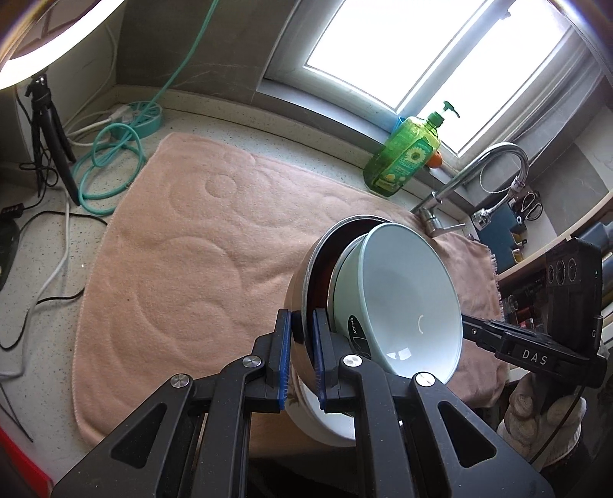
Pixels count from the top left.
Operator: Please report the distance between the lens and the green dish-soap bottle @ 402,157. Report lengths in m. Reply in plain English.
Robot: The camera is separated from the green dish-soap bottle @ 402,157 by 0.438 m.
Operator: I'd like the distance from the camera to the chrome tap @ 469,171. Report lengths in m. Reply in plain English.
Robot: From where the picture was taken, the chrome tap @ 469,171 is about 0.378 m away.
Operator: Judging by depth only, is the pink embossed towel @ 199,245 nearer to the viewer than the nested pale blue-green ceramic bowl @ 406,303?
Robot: No
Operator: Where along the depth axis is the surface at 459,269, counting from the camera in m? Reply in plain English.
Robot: The range from the camera to the surface at 459,269 is 0.493 m.
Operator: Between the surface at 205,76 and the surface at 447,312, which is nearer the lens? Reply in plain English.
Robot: Comparing the surface at 447,312 and the surface at 205,76, the smaller distance from the camera belongs to the surface at 447,312.
